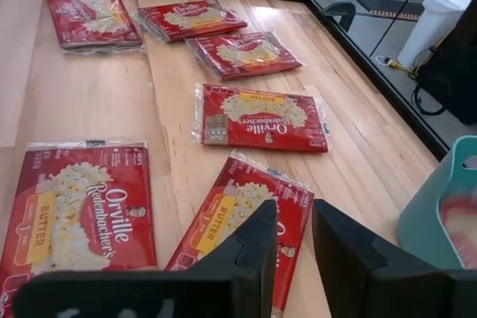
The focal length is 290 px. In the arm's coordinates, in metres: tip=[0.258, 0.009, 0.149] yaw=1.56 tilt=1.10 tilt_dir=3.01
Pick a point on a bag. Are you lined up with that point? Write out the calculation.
Bag: at (232, 216)
Going straight down, the gripper lands at: (235, 316)
Gap right in the image ≈ -0.011 m
Gap up in the image ≈ 0.082 m
Image right, in the arm's axes = (cos(yaw), sin(yaw)) = (cos(1.56), sin(1.56)) = (0.011, 1.000)
Image up, in the arm's axes = (-sin(yaw), cos(yaw)) = (-1.000, 0.011)
Move = gap right × image right + gap up × image up = -0.011 × (0.011, 1.000) + 0.082 × (-1.000, 0.011) = (-0.082, -0.010) m
Goal = tip + move = (0.258, 0.009) + (-0.082, -0.010) = (0.176, -0.001) m
Distance to move = √((-0.082)² + (-0.010)²) = 0.083 m
Lined up (within 0.02 m)? 0.083 ≥ 0.02, so no
